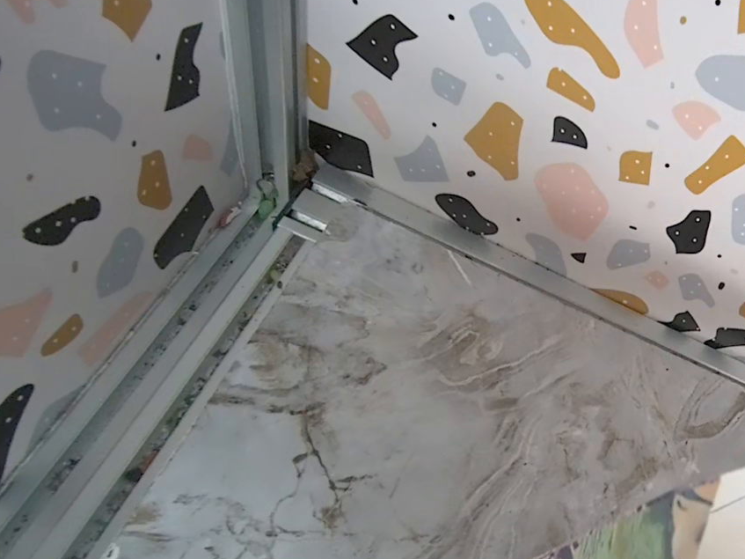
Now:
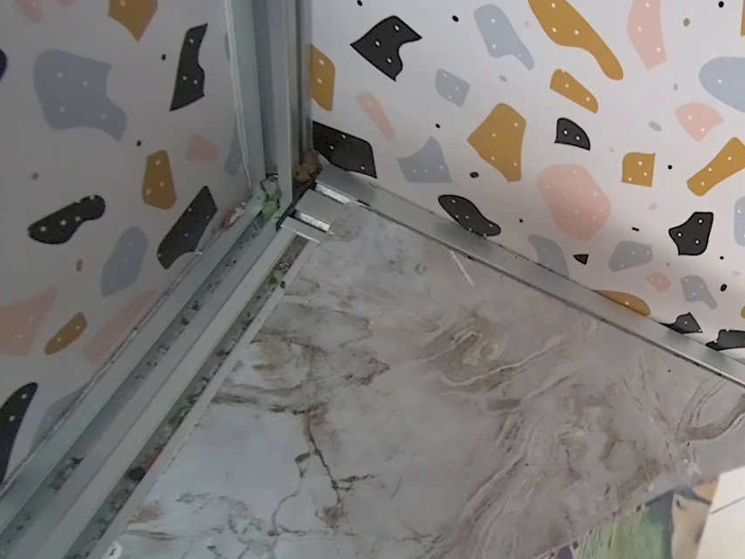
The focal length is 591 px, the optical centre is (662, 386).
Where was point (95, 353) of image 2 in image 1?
[91, 354]
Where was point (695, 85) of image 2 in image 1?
[692, 84]
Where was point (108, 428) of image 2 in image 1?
[105, 429]
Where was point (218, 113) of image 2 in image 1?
[214, 112]
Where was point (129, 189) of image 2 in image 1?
[124, 190]
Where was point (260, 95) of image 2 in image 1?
[256, 94]
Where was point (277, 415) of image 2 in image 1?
[274, 415]
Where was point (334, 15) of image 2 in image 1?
[330, 14]
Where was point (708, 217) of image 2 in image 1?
[706, 216]
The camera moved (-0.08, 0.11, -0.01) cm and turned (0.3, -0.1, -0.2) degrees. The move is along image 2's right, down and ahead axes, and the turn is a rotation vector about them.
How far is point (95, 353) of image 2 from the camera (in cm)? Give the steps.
Match in image 1: (91, 354)
Lens distortion: small
With the camera's turn undone = (91, 354) rotated by (-0.3, 0.1, 0.2) degrees = (93, 355)
Disparity in x = 93 - 95 = -2 px, too small to triangulate
Estimated depth ≈ 33.5 cm
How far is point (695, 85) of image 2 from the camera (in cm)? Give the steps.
Match in image 1: (692, 84)
Lens distortion: small, but non-square pixels can throw off triangulation
Estimated depth ≈ 36.7 cm
